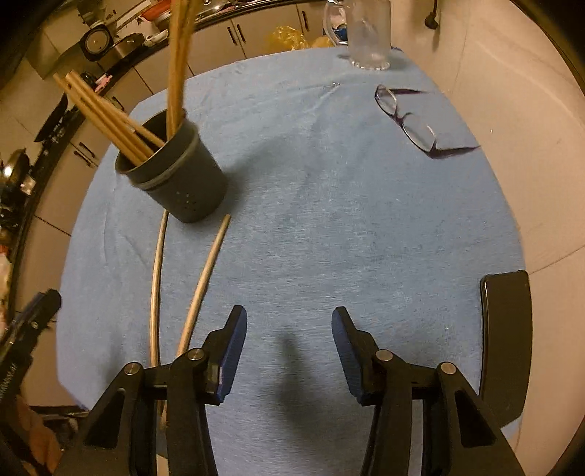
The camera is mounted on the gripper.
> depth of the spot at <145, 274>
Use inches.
8.6 in
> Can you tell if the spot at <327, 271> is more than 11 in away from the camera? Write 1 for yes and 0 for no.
0
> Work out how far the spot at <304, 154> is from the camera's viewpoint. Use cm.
23.0 cm
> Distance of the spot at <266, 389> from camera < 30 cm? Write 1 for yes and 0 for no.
1
